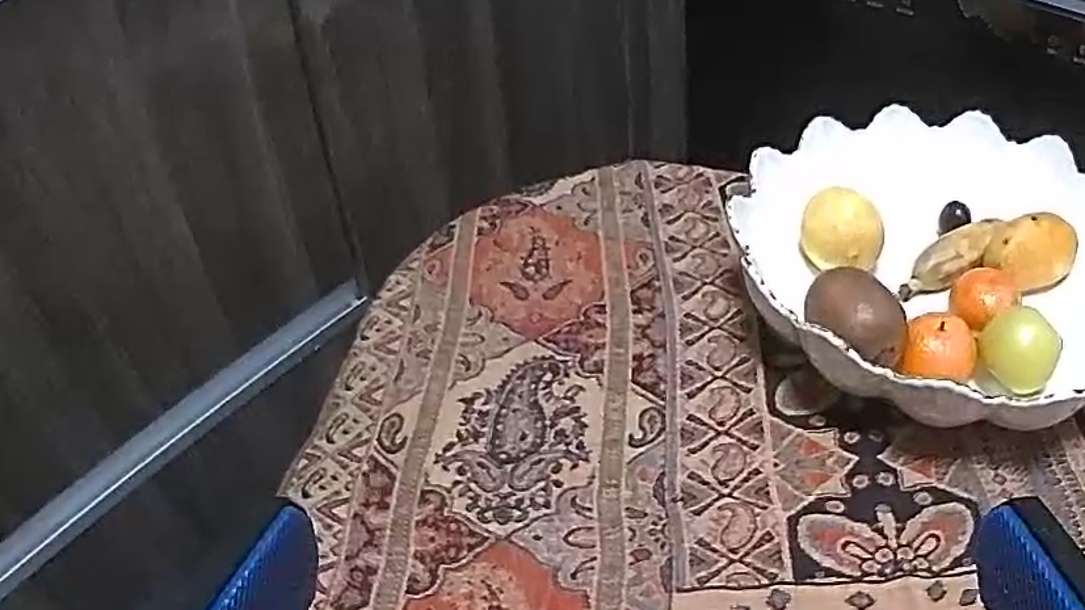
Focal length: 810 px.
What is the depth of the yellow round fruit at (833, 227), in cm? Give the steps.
Real size ≈ 5.2 cm
Edge pixels: (800, 227), (883, 229)
Apparent size = √((883 - 800)² + (229 - 227)²) = 83 px
Depth = focal length × real size / apparent size = 810 × 5.2 / 83 = 50.7 cm
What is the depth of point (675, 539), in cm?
37.3
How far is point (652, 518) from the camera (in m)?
0.38
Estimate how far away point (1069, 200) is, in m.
0.52
